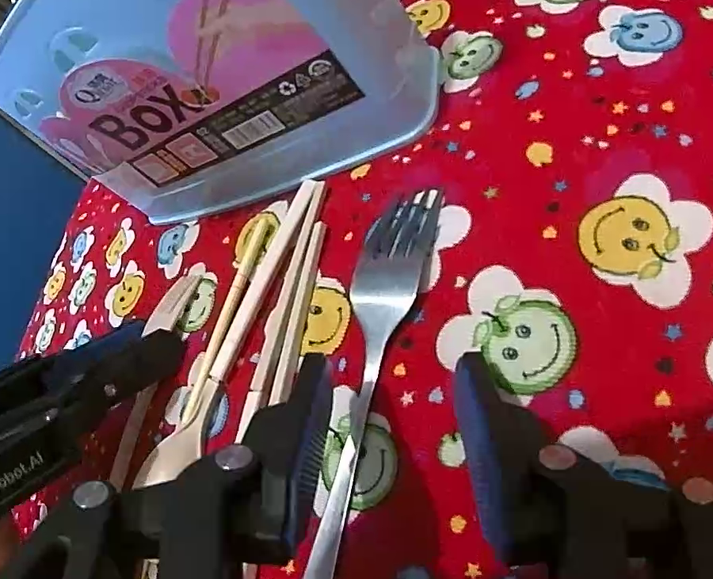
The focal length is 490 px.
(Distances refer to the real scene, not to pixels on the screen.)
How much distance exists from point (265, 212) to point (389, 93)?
7.8 cm

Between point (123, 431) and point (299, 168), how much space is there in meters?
0.147

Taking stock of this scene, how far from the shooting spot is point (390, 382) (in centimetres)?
14.1

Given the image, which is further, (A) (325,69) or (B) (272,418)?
(A) (325,69)

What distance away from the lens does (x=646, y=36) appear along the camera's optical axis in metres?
0.137

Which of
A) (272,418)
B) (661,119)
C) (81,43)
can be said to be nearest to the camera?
(272,418)

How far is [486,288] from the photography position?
13.7cm

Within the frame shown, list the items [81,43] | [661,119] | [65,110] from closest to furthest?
[661,119]
[81,43]
[65,110]

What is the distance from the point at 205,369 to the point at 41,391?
9.5 cm

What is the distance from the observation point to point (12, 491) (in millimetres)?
114

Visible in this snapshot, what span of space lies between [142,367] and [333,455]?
0.091m

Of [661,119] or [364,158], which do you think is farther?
[364,158]

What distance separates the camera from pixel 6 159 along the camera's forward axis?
524 mm

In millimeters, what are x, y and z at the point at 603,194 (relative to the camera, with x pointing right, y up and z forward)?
(72, 27, 127)

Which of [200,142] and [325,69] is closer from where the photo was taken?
[325,69]

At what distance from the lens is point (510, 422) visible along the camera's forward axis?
0.093 meters

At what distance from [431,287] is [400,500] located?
6.4cm

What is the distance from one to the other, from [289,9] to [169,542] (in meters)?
0.146

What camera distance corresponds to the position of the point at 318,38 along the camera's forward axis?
144mm

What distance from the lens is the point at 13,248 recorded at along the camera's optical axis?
56.3 cm

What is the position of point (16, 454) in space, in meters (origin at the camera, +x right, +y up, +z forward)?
(-0.104, -0.053, 0.116)

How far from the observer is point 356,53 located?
15.2cm

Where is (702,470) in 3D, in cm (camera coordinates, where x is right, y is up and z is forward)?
(7.6, -4.3, 8.3)
